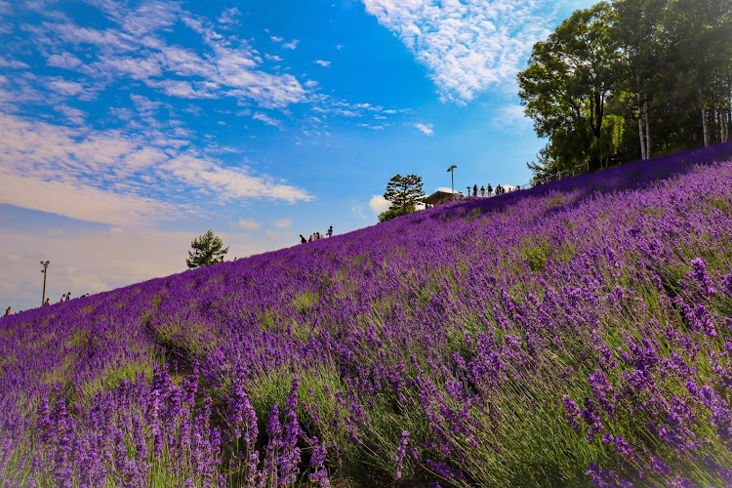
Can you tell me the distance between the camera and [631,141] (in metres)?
35.1

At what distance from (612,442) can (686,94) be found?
89.4 ft

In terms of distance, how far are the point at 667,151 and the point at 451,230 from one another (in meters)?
33.8

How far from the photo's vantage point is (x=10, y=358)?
4.90 metres

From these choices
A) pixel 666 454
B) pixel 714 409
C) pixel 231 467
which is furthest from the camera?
pixel 231 467

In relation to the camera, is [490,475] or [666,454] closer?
[666,454]

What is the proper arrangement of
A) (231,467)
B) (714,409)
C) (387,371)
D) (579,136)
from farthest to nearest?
(579,136), (387,371), (231,467), (714,409)

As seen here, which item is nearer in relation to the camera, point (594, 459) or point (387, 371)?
point (594, 459)

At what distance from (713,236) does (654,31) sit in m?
27.1

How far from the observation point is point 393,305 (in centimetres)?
383

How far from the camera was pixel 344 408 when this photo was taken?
237cm

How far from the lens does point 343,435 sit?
230 centimetres

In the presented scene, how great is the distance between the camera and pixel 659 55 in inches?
872

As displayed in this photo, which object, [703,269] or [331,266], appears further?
[331,266]

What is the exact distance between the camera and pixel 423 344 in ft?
9.41

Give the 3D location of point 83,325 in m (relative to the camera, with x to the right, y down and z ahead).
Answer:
(-4.89, 1.41, 6.70)

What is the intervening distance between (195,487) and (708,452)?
191 cm

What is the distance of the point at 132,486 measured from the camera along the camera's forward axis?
154 centimetres

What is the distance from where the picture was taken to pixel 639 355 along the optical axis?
1.41 m

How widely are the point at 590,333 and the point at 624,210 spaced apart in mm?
3646

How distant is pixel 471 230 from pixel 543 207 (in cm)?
190

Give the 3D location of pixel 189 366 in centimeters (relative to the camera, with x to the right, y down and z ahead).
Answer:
(-214, 149, 471)

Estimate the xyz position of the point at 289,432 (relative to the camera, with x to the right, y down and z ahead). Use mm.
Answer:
(-362, 892, 1828)
